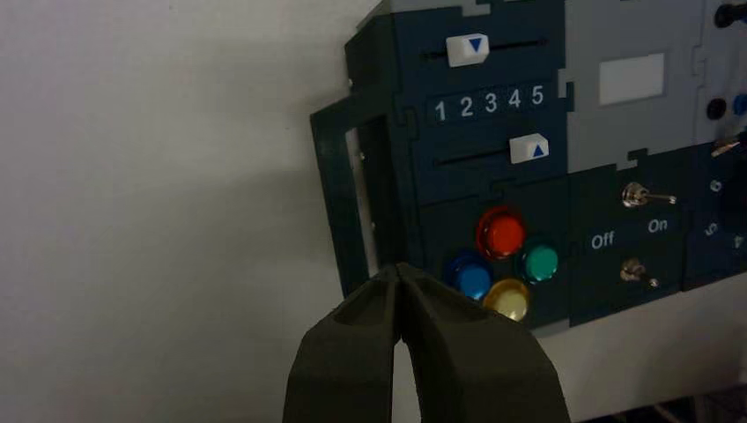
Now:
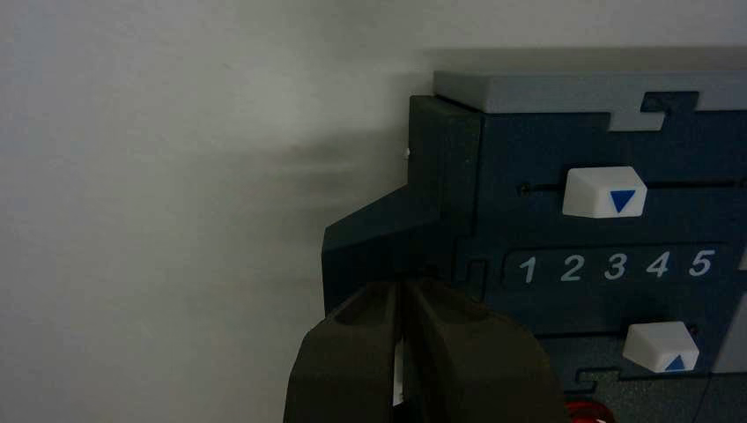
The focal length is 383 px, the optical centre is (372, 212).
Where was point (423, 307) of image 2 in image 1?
on the gripper
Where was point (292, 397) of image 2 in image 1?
on the gripper
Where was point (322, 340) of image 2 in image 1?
on the gripper
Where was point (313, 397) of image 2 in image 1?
on the gripper
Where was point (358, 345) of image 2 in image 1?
on the gripper
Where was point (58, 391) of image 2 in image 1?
out of view
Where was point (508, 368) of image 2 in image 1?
on the gripper
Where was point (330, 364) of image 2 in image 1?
on the gripper
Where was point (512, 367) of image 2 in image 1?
on the gripper
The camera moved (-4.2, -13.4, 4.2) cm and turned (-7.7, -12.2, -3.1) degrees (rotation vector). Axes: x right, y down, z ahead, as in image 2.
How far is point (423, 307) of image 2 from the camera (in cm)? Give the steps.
Match in image 1: it moves with the camera, so can't triangulate
Estimated depth: about 9.9 cm
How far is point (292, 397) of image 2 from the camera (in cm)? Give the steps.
Match in image 1: it moves with the camera, so can't triangulate
Estimated depth: about 6.9 cm
